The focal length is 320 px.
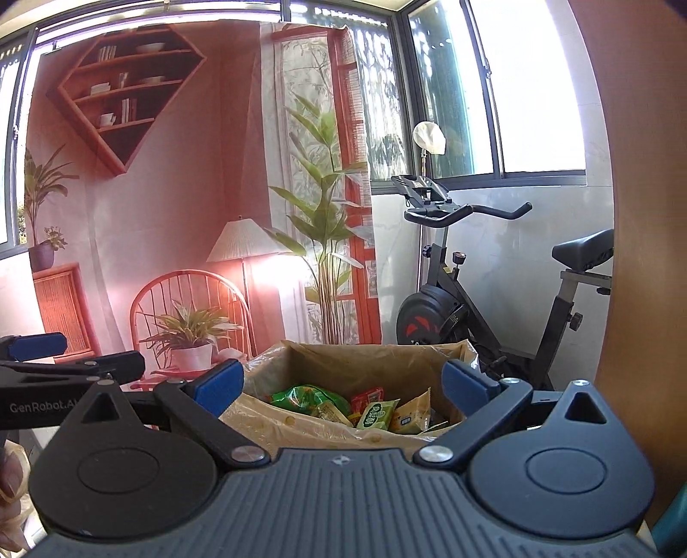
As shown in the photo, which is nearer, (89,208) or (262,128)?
(89,208)

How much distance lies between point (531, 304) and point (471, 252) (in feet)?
1.323

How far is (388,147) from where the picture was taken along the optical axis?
1707 millimetres

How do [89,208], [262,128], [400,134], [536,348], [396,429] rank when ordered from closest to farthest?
[396,429] → [89,208] → [262,128] → [536,348] → [400,134]

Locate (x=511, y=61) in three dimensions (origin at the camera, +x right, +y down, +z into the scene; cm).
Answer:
(79.4, -103.3, 107.1)

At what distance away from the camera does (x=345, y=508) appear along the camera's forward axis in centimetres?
4.3

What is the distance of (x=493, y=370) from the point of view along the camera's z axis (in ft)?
2.834

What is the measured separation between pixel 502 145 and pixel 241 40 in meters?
1.216

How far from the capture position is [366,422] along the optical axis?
384 millimetres

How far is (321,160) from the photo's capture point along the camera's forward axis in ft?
3.423

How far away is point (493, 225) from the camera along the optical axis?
1284 millimetres

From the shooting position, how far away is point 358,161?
1.102 m

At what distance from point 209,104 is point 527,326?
1459mm

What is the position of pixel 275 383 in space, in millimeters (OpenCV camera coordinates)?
(-100, 153, 465)

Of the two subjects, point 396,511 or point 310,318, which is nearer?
point 396,511

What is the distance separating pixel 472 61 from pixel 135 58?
1524 millimetres

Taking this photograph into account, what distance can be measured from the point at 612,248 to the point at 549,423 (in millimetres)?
832

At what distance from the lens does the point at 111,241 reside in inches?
30.49

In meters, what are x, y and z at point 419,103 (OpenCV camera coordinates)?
(0.471, -1.073, 1.661)

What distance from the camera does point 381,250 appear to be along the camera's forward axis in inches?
61.80

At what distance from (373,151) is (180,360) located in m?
1.422

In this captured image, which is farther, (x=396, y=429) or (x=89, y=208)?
(x=89, y=208)

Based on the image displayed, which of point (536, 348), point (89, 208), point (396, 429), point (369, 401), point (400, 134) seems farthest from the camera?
point (400, 134)
